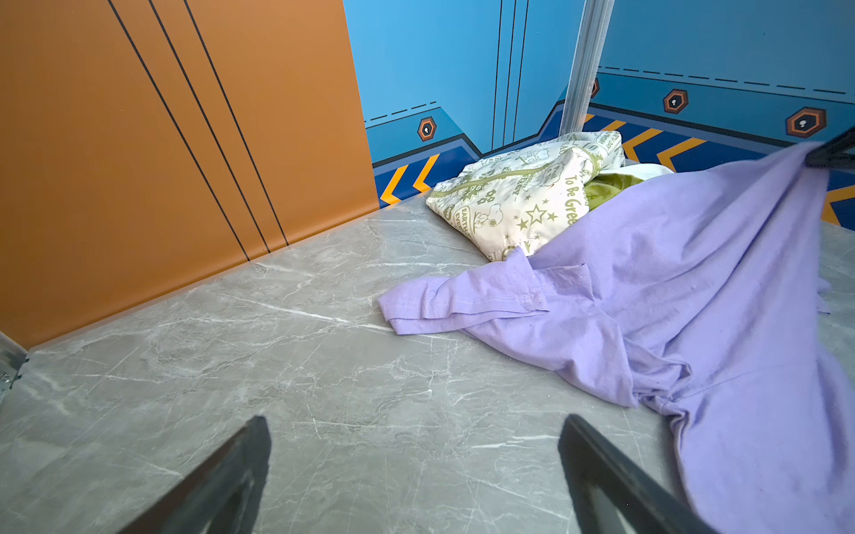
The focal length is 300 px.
the lilac cloth seen at (663, 305) approach depth from fingertips: 21.8 cm
the lilac cloth seen at (663, 305) side relative to gripper (left/right): right
forward reach from fingertips to the cream green-printed cloth seen at (512, 201): 36.0 cm
the cream green-printed cloth seen at (512, 201) offset from gripper (L/R): 13.8 cm right
